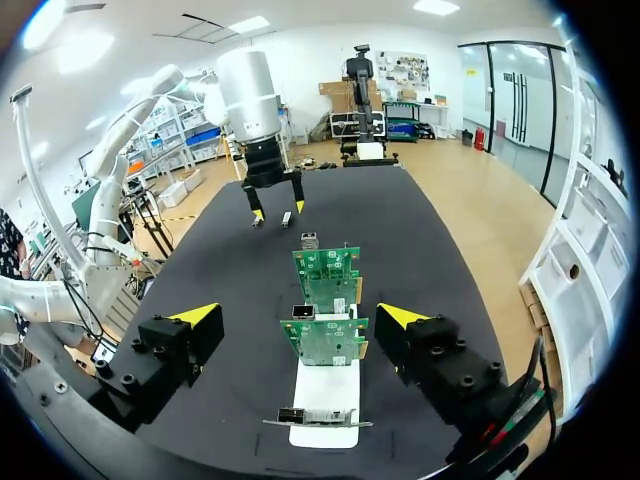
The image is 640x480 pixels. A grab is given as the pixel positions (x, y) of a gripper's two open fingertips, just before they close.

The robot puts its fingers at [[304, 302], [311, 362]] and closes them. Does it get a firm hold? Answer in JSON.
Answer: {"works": true}

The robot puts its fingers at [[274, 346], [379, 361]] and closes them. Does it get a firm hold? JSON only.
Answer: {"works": false, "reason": "slips"}

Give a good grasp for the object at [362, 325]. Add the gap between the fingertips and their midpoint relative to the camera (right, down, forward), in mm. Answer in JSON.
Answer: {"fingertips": [[276, 330], [376, 331]], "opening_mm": 83, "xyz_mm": [16, 81, 156]}

